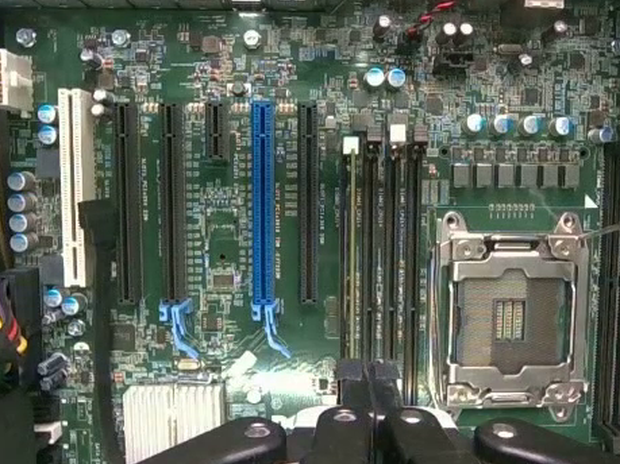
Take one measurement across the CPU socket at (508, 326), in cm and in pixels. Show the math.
Actual size ≈ 8.3 cm
Endpoints: (508, 406), (510, 233)
Size in pixels = sqrt((510 - 508)^2 + (406 - 233)^2) = 173 px
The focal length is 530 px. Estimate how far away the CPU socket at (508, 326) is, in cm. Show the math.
Depth = focal length * actual size / size in pixels = 530 * 8.3 / 173 = 25.4 cm
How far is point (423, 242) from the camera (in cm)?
25.0
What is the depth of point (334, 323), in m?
0.25
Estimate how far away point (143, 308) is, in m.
0.25
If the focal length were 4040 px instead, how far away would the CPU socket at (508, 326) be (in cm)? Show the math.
Depth = focal length * actual size / size in pixels = 4040 * 8.3 / 173 = 193.8 cm
